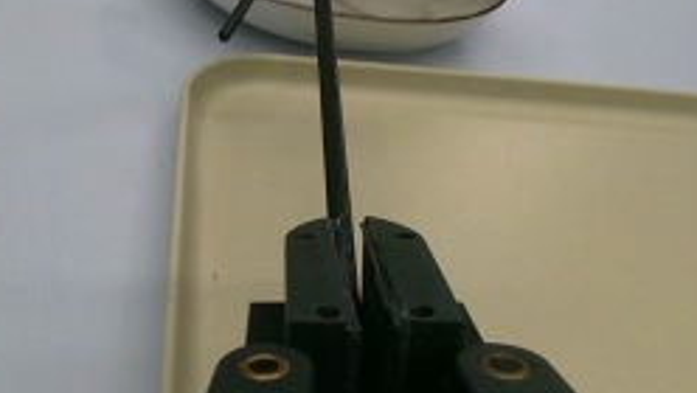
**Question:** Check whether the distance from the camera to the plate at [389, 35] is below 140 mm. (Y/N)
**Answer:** N.

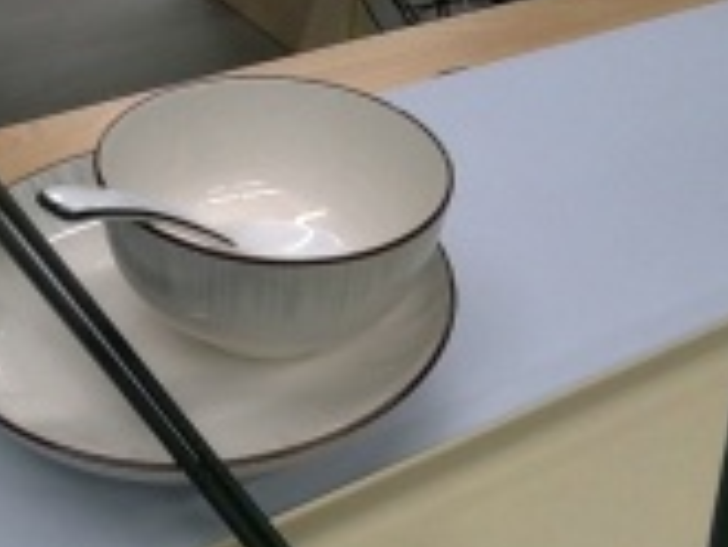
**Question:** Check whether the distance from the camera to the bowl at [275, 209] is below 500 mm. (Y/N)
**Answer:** Y.

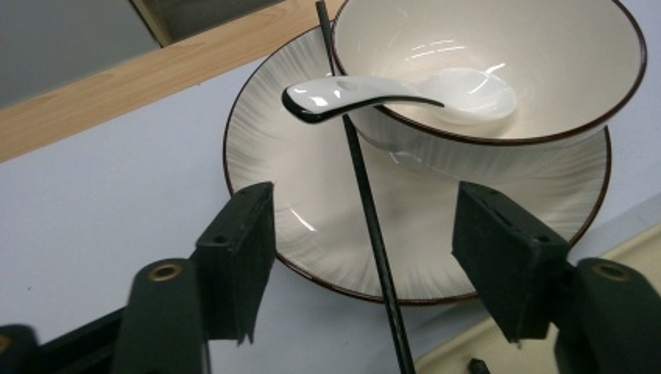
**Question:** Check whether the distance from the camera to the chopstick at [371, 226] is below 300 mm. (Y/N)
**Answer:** Y.

